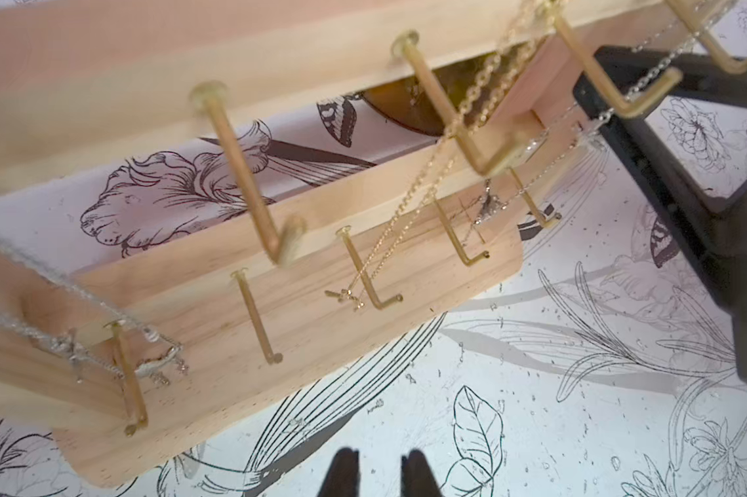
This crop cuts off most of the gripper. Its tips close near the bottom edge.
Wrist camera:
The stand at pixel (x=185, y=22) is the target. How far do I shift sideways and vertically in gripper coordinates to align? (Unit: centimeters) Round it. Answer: Left 3 centimeters, then up 8 centimeters.
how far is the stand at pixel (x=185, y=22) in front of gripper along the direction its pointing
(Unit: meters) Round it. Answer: 0.01 meters.
